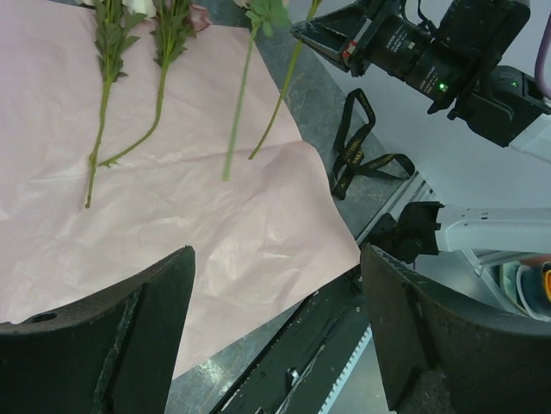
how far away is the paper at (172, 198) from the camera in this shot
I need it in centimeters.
About 47.3 cm.
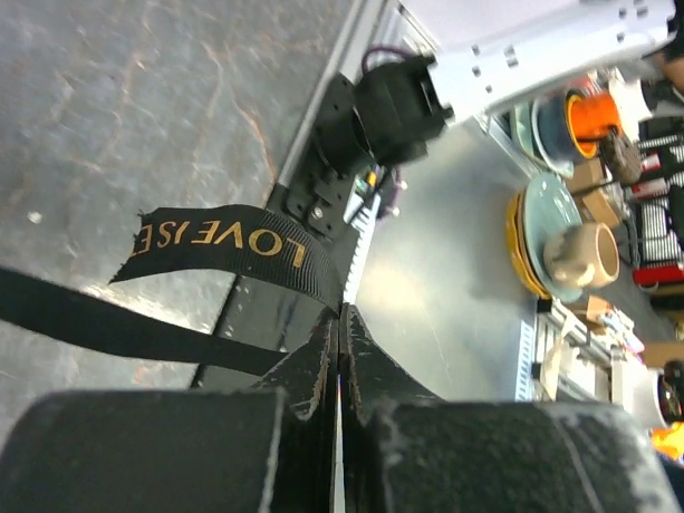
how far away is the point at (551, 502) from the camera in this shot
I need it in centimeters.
About 2.9 cm.
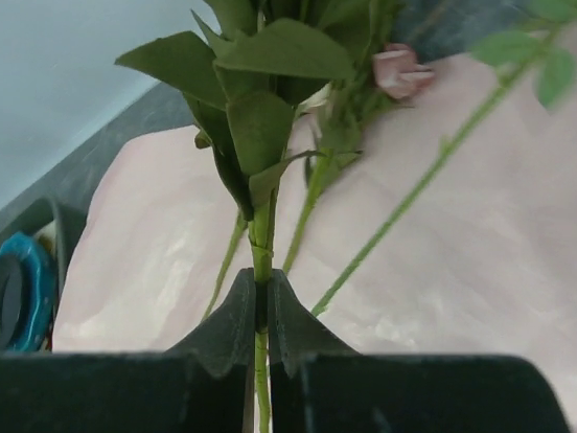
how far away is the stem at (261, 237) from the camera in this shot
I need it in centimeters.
About 12.0 cm.
